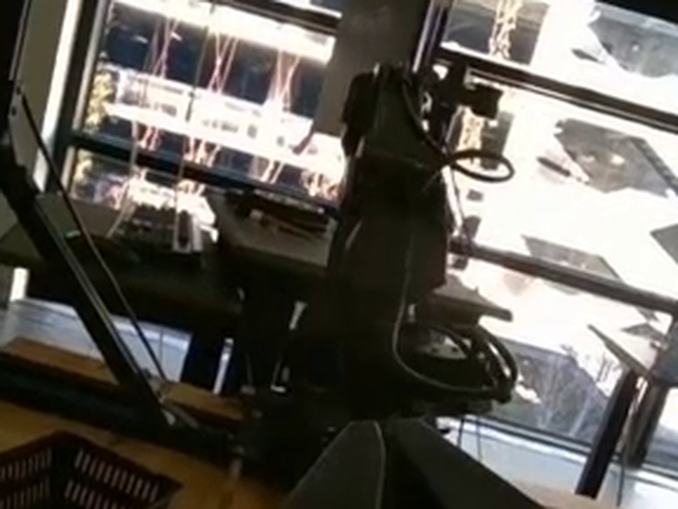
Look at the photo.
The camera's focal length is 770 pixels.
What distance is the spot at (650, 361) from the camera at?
That's 2.436m.
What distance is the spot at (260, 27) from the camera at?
That's 3.377m.
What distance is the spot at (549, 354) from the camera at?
That's 3.537m.
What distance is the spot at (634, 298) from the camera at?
That's 3.495m.
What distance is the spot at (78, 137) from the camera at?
That's 3.486m.
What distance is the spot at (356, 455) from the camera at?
That's 0.088m.
